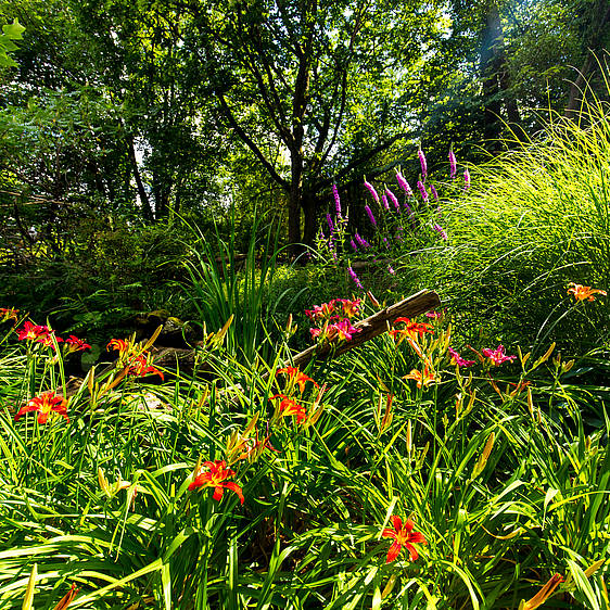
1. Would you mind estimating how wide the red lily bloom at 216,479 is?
12 cm
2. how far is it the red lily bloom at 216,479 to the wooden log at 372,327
110 cm
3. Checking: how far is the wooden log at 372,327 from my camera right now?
192 cm
